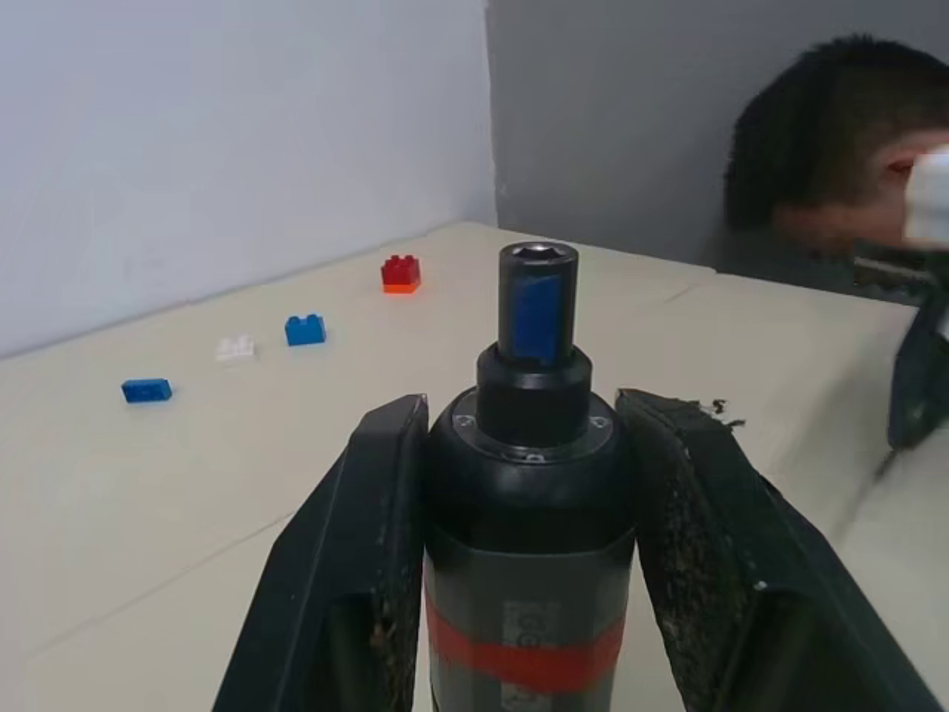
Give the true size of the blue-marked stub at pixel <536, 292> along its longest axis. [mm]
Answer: 11 mm
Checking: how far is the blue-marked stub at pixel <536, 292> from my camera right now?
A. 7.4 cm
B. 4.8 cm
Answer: A. 7.4 cm
